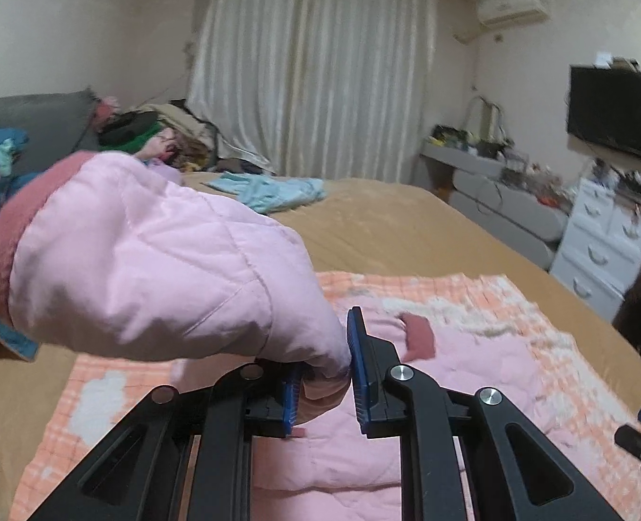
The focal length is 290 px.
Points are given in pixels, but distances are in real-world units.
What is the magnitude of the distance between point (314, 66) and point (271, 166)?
996 millimetres

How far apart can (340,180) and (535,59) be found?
1948mm

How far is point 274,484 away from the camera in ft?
0.748

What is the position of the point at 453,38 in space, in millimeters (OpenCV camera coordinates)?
(1389, -2305, 2139)

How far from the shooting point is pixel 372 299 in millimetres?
550

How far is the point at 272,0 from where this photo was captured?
177.4 centimetres

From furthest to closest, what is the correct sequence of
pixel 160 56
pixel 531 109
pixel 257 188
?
1. pixel 160 56
2. pixel 531 109
3. pixel 257 188

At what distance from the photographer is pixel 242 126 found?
232.9cm

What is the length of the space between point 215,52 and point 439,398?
2.796 metres

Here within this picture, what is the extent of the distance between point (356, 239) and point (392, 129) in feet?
6.894

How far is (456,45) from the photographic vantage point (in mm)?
2179

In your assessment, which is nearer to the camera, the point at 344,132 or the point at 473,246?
the point at 473,246

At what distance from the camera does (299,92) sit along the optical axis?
226.3cm

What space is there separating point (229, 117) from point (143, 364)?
2.415 metres

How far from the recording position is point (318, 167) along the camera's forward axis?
2.625 meters

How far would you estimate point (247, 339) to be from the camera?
7.7cm

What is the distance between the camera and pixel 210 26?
1.807 meters

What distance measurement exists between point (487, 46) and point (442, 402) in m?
3.209

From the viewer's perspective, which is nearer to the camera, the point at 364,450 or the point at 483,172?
the point at 364,450

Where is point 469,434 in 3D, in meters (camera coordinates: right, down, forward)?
(0.042, 0.050, 0.064)

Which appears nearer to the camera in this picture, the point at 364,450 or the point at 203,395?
the point at 203,395

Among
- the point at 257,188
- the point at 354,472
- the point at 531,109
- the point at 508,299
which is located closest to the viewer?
the point at 354,472

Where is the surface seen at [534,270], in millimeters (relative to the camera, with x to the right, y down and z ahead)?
(716, 43, 783)
